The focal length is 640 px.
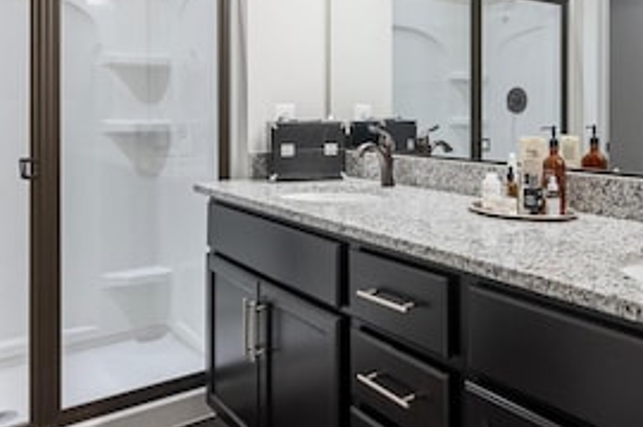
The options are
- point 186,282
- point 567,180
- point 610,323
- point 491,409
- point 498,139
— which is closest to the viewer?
point 610,323

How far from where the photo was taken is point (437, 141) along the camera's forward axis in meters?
2.09

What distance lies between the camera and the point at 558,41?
1567 mm

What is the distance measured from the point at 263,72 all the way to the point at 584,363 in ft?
5.70

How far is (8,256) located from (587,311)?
7.96ft

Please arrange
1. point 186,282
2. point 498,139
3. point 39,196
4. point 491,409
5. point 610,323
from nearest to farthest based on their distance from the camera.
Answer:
1. point 610,323
2. point 491,409
3. point 498,139
4. point 39,196
5. point 186,282

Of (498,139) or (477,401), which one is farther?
(498,139)

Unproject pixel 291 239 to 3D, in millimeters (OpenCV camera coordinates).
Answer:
(-63, 53, 1645)

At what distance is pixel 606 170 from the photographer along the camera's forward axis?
149 centimetres

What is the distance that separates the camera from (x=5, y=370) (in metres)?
2.67

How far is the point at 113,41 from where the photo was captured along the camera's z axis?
2519 mm

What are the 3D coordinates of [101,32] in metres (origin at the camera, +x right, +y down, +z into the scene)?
(-0.83, -0.71, 2.48)

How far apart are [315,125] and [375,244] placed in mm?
1041

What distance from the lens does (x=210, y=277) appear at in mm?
2188

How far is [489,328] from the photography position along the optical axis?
1068 millimetres

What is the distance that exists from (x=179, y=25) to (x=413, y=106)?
1046mm

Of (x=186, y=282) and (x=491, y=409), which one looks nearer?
(x=491, y=409)

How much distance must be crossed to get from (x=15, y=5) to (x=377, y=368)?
192 centimetres

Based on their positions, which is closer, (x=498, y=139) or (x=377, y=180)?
(x=498, y=139)

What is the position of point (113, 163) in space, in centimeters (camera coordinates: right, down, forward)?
(-79, -22, 260)

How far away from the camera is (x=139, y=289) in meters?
2.72

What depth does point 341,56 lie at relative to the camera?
2.44 m

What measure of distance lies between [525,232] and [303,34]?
1.42 meters
